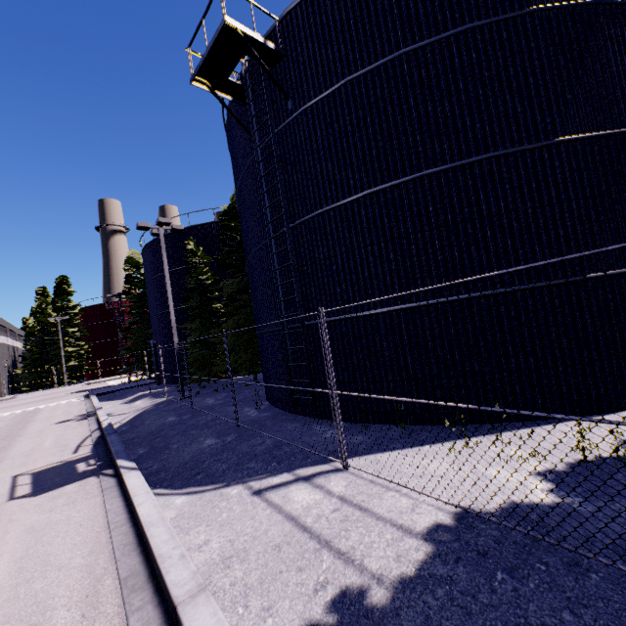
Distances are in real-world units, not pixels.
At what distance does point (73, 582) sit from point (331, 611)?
11.7ft

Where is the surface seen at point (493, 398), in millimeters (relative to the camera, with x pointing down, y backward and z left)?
(1953, -7141, -4117)

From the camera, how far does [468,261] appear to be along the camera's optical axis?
7.30 m

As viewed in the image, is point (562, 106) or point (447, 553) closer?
point (447, 553)

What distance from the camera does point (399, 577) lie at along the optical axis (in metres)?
3.48

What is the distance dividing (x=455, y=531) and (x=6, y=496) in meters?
10.2

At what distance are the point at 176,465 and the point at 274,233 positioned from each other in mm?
7471

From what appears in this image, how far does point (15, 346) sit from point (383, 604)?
72.2 meters

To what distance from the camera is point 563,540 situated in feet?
10.8

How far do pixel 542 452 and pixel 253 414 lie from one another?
28.7 ft

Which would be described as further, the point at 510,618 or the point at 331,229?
the point at 331,229

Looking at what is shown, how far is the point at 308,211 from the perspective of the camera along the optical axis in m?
9.30

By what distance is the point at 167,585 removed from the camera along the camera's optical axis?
356 centimetres

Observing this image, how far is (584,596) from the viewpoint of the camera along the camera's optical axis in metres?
2.85

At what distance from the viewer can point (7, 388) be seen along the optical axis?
145 ft

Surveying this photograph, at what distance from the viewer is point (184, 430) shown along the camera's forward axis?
11.2 metres

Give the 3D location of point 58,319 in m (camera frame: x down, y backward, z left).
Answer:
(0.93, -45.56, 37.09)

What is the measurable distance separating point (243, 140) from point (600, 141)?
1061cm

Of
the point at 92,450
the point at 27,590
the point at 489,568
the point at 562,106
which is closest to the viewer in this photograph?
the point at 489,568

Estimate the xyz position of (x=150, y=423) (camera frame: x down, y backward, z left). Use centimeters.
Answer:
(473, -1345, 700)

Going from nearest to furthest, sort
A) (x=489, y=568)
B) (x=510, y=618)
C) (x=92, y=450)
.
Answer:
(x=510, y=618) < (x=489, y=568) < (x=92, y=450)

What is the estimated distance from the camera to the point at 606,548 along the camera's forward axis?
131 inches

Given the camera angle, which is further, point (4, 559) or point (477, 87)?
point (477, 87)
